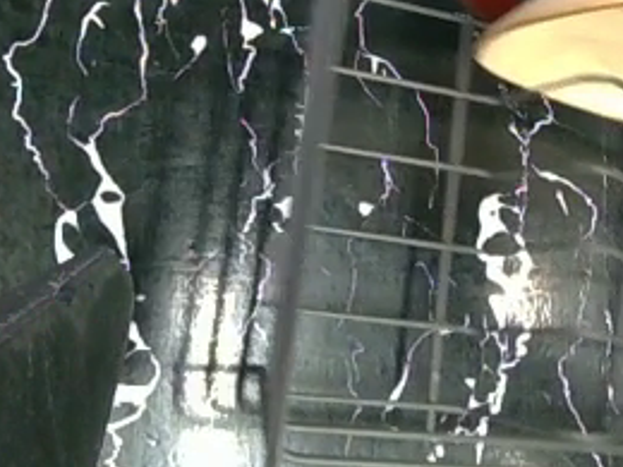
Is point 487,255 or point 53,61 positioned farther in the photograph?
point 487,255

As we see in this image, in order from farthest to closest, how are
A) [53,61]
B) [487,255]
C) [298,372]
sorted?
1. [487,255]
2. [298,372]
3. [53,61]

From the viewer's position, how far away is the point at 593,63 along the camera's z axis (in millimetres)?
269

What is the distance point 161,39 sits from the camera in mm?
348

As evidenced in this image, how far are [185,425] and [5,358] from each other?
24.8 centimetres

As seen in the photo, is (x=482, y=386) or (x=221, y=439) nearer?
(x=221, y=439)

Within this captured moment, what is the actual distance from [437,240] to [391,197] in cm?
2.6

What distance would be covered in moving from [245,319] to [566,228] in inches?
5.68

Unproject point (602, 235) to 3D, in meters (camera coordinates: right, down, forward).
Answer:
(0.128, 0.001, 0.402)

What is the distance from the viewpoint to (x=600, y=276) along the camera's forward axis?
0.401m

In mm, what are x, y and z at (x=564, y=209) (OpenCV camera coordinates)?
(109, -10, 396)

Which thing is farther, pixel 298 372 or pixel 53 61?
pixel 298 372

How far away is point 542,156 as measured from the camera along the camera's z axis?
394 mm

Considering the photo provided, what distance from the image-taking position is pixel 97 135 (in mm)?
341

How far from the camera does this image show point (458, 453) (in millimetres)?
378

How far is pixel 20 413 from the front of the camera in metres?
0.111

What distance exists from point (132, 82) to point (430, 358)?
0.514 ft

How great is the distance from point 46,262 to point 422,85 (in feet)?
0.524

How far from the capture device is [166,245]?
0.347m

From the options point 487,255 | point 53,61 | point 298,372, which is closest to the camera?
point 53,61

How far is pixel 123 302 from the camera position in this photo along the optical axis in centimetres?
15.1

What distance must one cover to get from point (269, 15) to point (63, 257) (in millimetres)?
118

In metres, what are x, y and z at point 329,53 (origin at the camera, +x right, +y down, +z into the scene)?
(0.007, -0.071, 0.367)
